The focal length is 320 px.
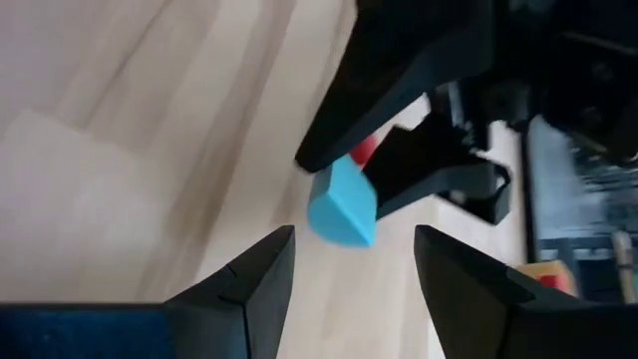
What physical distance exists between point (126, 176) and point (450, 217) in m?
0.332

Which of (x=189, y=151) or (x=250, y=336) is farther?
(x=189, y=151)

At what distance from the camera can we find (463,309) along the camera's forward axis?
0.074m

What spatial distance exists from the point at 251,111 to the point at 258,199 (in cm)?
5.7

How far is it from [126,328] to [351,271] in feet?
0.719

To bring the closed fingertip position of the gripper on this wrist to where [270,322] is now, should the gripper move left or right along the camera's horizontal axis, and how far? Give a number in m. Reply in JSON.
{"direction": "left", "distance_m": 0.023}

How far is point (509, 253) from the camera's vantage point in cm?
49.9

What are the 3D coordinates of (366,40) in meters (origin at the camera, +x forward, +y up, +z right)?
(0.132, 0.057, 0.019)

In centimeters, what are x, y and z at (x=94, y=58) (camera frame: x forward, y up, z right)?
(14.9, 5.7, -10.5)

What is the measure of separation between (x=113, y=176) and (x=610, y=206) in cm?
400.1

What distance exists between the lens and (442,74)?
11.6 cm

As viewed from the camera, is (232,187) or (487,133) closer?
(487,133)

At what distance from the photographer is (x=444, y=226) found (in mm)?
361

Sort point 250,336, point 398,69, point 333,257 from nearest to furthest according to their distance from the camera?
point 250,336 < point 398,69 < point 333,257

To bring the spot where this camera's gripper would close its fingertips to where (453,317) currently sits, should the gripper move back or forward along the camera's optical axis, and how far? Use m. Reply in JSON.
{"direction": "back", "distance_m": 0.030}

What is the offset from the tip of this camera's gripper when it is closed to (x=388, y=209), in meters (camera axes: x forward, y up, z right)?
(0.041, 0.005, 0.021)

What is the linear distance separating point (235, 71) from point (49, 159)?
0.110 m

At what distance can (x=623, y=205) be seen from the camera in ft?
9.685

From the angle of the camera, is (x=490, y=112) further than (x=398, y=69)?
Yes

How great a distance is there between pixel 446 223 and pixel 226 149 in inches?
10.74

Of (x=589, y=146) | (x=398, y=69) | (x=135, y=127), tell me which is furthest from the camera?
(x=135, y=127)

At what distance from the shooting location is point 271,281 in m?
0.080

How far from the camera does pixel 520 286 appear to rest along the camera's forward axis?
0.214 feet

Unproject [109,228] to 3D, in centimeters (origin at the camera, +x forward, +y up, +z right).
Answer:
(14.2, -2.1, -9.3)

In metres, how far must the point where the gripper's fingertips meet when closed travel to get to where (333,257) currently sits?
0.131

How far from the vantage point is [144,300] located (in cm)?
14.7

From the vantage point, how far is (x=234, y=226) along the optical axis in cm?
18.5
